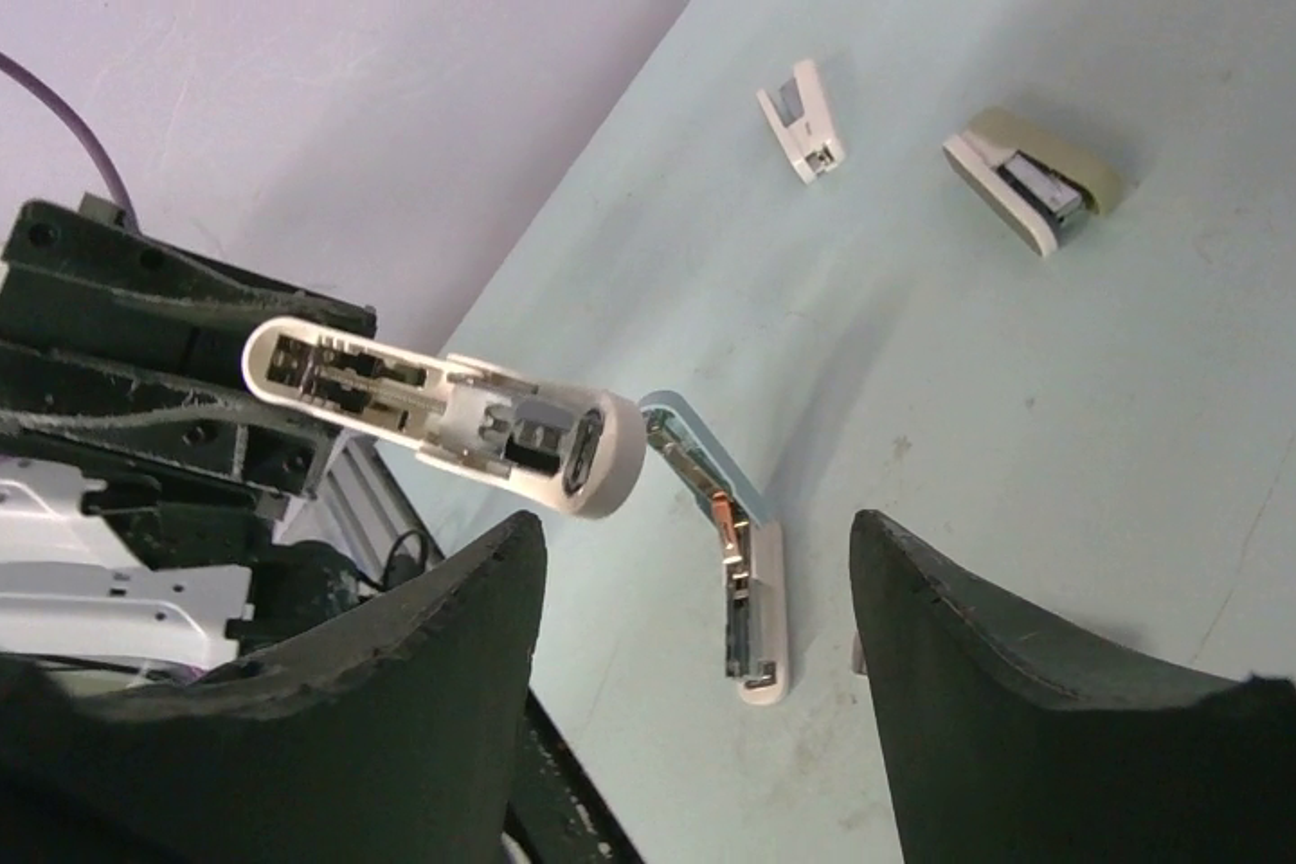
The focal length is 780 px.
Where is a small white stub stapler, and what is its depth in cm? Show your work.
Location: (1043, 180)
Edge pixels: (993, 210), (1063, 140)
Size in the image = √((1063 - 993)² + (210 - 140)²) = 99 px
Actual size ≈ 5.1 cm
Depth = focal length · actual size / size in the image = 780 · 5.1 / 99 = 40.2 cm
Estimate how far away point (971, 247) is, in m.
0.458
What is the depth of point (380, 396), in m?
0.191
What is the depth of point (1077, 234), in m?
0.420
